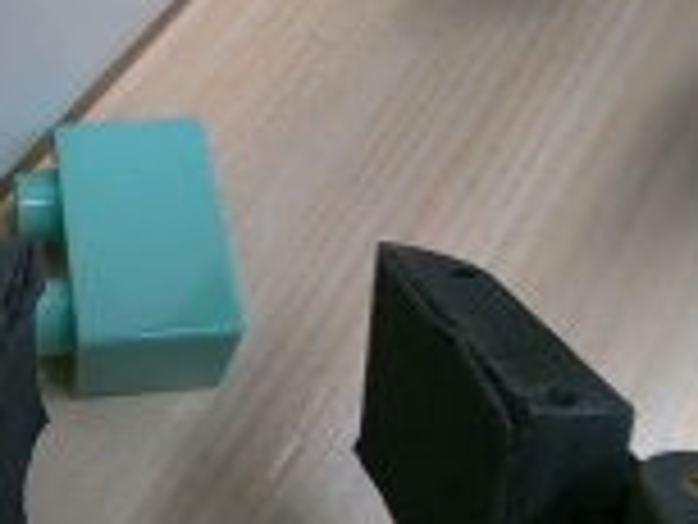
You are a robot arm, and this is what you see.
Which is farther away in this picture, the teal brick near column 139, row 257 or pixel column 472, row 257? Pixel column 472, row 257.
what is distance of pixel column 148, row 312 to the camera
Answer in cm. 11.1 cm.
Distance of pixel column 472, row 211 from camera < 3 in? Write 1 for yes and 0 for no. 0
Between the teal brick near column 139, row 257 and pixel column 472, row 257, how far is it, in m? 0.052 m.
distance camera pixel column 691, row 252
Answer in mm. 158 mm.
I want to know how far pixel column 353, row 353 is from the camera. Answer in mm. 133 mm.
